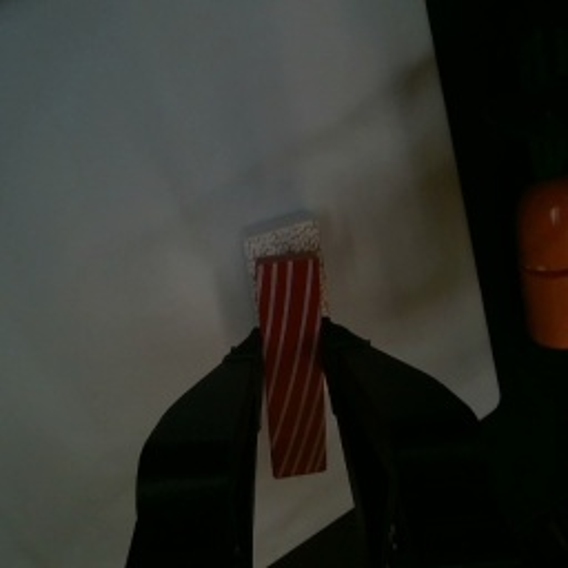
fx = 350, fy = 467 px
**The surface at <222, 74> — depth?**
151 mm.

**The surface at <398, 34> — depth?**
155 mm.

**The surface at <216, 43> — depth?**
148 mm.

**The surface at <282, 29> — depth?**
150 mm.

**The surface at <23, 29> — depth?**
139 mm.

**The surface at <100, 187> — depth?**
154 mm.

**How distant is the surface at <282, 29> from the surface at <222, 74>?**
30 mm.

